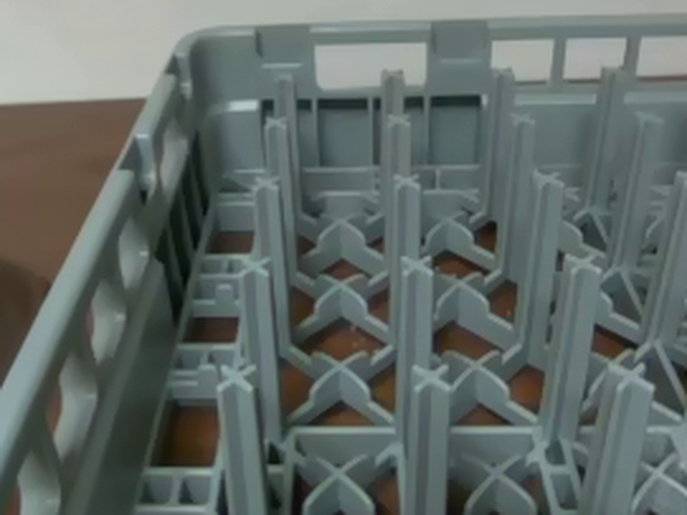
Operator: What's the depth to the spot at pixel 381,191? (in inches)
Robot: about 16.9 inches
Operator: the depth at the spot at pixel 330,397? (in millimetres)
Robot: about 329 millimetres
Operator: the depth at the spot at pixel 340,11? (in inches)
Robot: about 22.6 inches
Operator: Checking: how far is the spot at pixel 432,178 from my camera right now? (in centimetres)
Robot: about 47.0 centimetres
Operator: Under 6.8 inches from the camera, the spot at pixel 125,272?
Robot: nope
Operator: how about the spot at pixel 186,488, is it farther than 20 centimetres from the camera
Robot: yep
